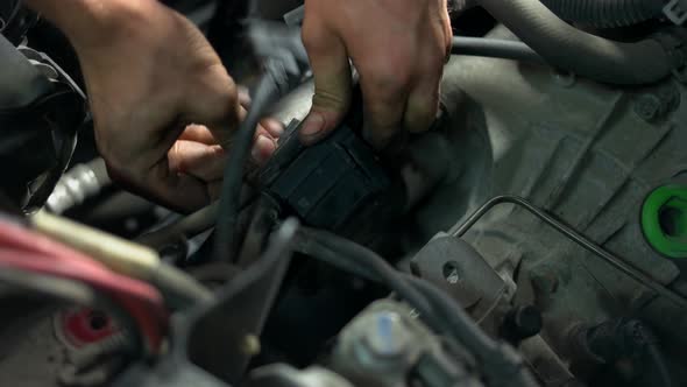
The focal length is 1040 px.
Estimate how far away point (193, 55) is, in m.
0.725
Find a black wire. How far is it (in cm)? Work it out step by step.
Location: (238, 166)
Opposite edges: (217, 259), (268, 72)
Span in pixels = sqrt((268 - 217)**2 + (259 - 72)**2) = 194 px
Actual span ~ 11.9 cm
Depth = focal length * actual span / span in pixels = 1040 * 11.9 / 194 = 63.8 cm
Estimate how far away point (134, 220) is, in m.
0.849
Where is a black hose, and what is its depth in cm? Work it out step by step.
Location: (374, 269)
Opposite edges: (302, 227), (448, 329)
Span in pixels = sqrt((448 - 302)**2 + (329 - 227)**2) = 178 px
Actual span ~ 9.4 cm
Depth = focal length * actual span / span in pixels = 1040 * 9.4 / 178 = 54.9 cm
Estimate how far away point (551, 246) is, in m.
0.691
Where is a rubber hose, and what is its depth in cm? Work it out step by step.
Location: (494, 49)
Opposite edges: (451, 43), (543, 58)
Span in pixels = sqrt((543 - 451)**2 + (58 - 43)**2) = 93 px
Actual span ~ 6.8 cm
Depth = focal length * actual span / span in pixels = 1040 * 6.8 / 93 = 76.0 cm
